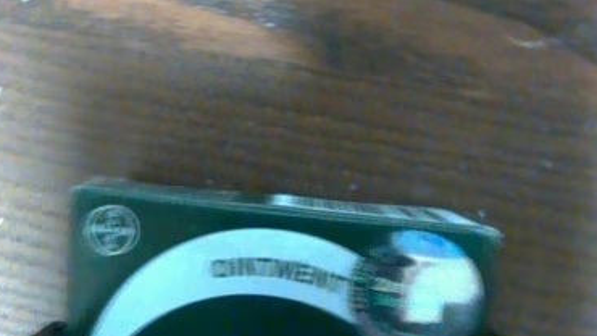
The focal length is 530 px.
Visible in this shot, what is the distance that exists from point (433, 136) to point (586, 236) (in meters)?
0.033

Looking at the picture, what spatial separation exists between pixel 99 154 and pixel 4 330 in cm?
4.3

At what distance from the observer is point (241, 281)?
77 mm

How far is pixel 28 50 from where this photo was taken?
10.4 centimetres

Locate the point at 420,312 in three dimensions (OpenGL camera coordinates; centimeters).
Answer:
(1.7, -2.1, -7.7)

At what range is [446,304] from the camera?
0.077 metres

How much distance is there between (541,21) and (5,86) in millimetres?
106

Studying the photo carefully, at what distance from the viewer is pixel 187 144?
103mm

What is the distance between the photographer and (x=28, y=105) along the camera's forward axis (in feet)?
0.342

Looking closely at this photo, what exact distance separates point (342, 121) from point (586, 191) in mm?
46

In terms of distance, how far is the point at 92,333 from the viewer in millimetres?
78

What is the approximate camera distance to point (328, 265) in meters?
0.077

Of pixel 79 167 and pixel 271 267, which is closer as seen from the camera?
pixel 271 267

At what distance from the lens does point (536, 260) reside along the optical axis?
101 mm

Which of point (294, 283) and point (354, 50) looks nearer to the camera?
point (294, 283)

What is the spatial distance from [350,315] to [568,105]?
5.7cm

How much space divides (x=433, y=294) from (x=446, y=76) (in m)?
0.043

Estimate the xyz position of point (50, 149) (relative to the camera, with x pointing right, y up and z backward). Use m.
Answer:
(-0.051, 0.004, -0.104)

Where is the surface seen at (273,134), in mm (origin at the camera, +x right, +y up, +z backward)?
(-5, 6, -102)

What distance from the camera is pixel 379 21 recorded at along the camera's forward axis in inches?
3.95

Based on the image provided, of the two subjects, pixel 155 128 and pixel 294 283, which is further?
pixel 155 128
